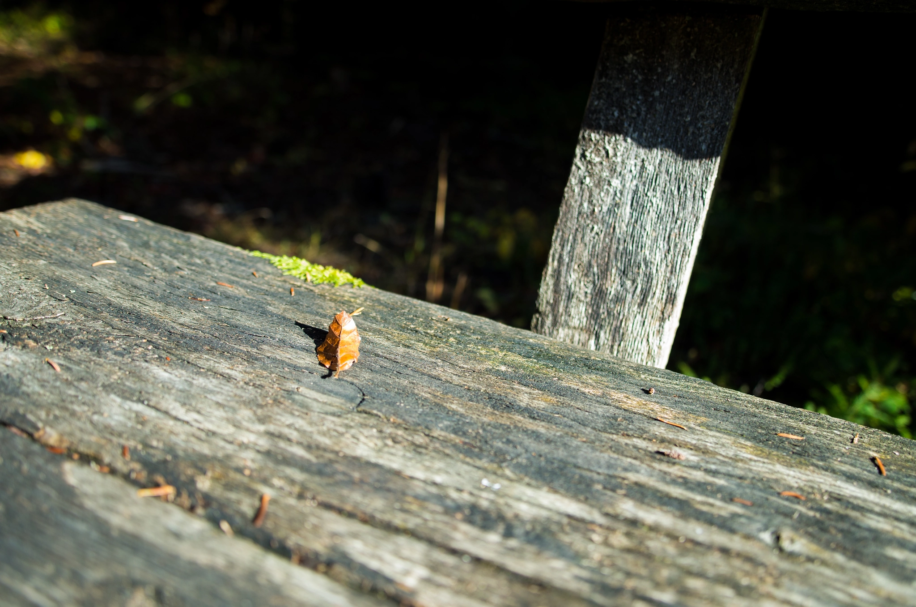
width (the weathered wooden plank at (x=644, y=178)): 8.7 cm
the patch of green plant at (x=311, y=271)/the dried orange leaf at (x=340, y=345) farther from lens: the patch of green plant
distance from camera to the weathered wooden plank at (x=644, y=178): 42.4 cm
